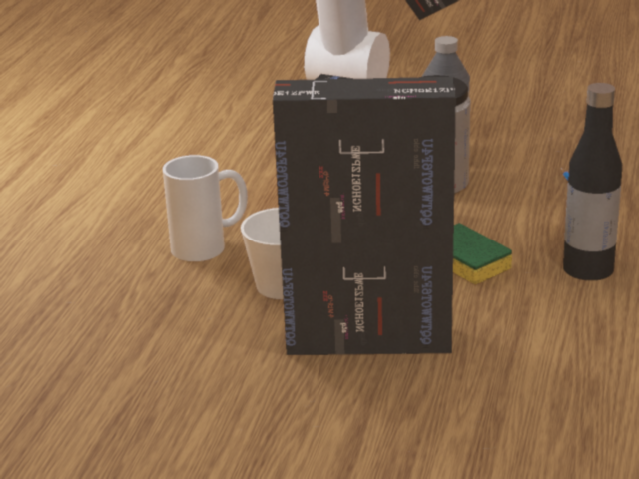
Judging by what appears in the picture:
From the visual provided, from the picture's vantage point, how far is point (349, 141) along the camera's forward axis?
135.0cm

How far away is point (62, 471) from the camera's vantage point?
131.4cm

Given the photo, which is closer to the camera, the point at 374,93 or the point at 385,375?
the point at 374,93

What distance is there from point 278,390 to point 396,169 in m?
0.264

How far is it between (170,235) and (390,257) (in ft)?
1.190

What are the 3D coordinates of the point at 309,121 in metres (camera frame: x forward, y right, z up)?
(1.341, -0.010, 0.117)

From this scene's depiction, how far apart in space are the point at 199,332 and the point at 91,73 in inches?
32.47

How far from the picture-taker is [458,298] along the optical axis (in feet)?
5.142

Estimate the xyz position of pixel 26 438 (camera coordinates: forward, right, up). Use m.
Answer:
(1.362, -0.293, -0.199)

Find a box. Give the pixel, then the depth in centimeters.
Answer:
(366, 214), 138.9 centimeters

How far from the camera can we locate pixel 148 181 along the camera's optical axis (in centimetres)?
186.3

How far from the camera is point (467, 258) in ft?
5.231

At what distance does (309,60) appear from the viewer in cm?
191.5

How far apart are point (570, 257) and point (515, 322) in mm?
127

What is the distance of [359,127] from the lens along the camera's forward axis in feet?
4.403

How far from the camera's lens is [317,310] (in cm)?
144.7

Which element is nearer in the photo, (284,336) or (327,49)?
(284,336)

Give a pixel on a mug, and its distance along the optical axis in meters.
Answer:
[198, 207], 1.629 meters

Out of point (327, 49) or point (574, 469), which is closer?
point (574, 469)
